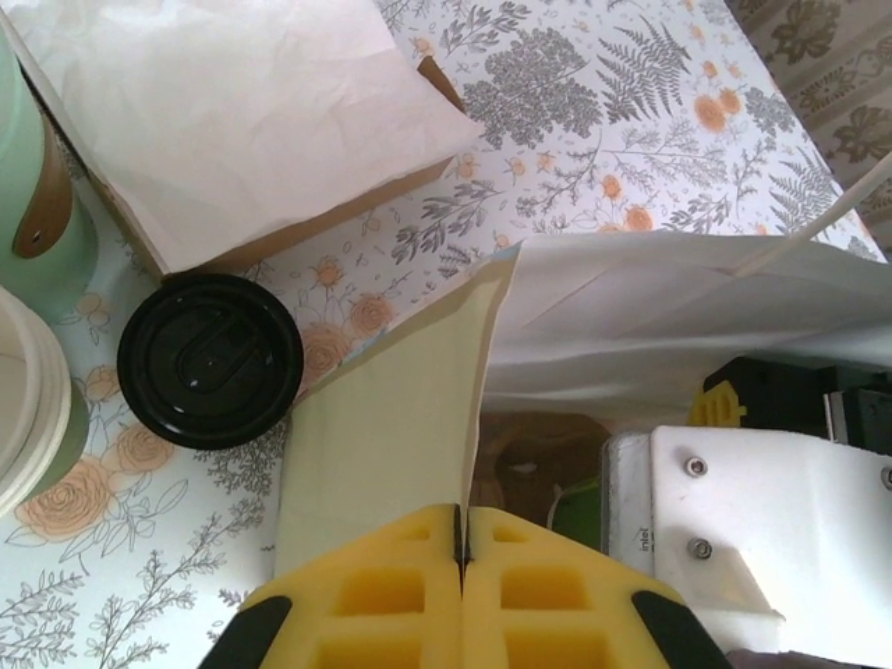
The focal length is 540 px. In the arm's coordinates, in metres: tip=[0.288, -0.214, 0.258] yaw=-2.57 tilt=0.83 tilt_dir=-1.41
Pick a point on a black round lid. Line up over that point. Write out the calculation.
Black round lid: pixel (209, 351)
Going straight down, the gripper lands at: (288, 509)
Error right in the picture ≈ -0.050 m
Error up in the picture ≈ 0.082 m
Picture right, in the arm's axes = (cos(yaw), sin(yaw)) = (cos(-2.57), sin(-2.57)) = (-0.841, -0.541)
Picture up, in the arm's axes = (-sin(yaw), cos(yaw)) = (0.541, -0.841)
Move = error right · picture right + error up · picture up = -0.050 · (-0.841, -0.541) + 0.082 · (0.541, -0.841) = (0.086, -0.042) m
Target = tip + move = (0.288, -0.214) + (0.086, -0.042) = (0.374, -0.256) m
Length of the move = √(0.086² + (-0.042)²) = 0.096 m
Already lined up (within 0.02 m)? 0.096 ≥ 0.02, so no
